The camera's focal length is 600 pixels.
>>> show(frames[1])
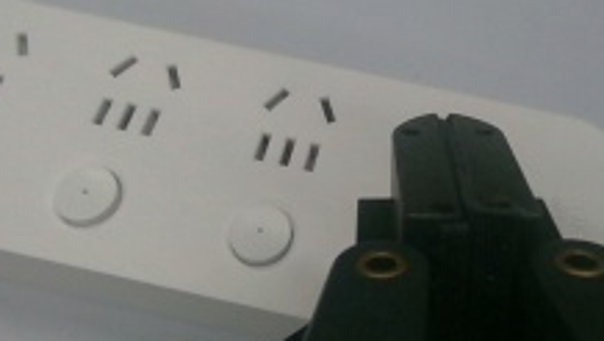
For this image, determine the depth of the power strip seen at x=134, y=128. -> The depth is 15.6 centimetres.
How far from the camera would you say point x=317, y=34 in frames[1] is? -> It's 20.5 centimetres away.
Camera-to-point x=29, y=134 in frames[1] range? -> Roughly 15.5 centimetres from the viewpoint.
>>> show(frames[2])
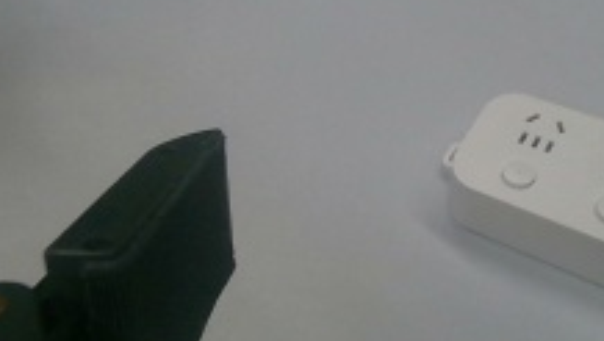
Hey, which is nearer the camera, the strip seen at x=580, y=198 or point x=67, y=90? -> That's the strip seen at x=580, y=198.
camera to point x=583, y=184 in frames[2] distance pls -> I'd say 24.6 centimetres.
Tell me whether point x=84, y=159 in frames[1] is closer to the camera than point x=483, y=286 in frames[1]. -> no
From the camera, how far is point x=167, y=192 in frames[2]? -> Close to 7.9 centimetres.
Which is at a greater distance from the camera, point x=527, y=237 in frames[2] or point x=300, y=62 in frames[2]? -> My answer is point x=300, y=62 in frames[2].
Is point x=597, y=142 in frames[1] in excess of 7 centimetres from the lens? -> yes
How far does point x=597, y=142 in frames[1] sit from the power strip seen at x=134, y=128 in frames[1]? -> Close to 12.0 centimetres.
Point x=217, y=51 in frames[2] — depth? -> Roughly 39.4 centimetres from the viewpoint.
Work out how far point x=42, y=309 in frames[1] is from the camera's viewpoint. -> The camera is 17.0 centimetres from point x=42, y=309 in frames[1].
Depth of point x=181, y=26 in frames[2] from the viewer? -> That's 41.8 centimetres.
